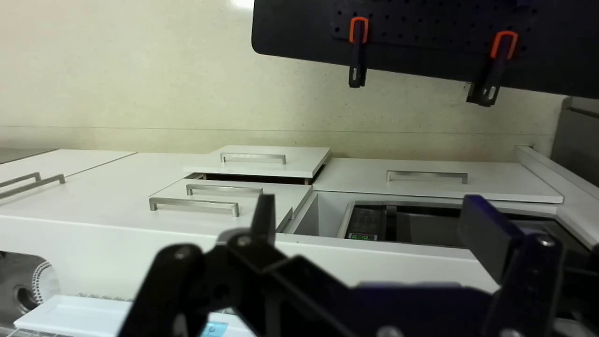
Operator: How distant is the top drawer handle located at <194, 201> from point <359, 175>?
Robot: about 59.9 cm
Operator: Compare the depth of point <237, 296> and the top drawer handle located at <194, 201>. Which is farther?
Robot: the top drawer handle located at <194, 201>
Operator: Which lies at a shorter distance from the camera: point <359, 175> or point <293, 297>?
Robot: point <293, 297>
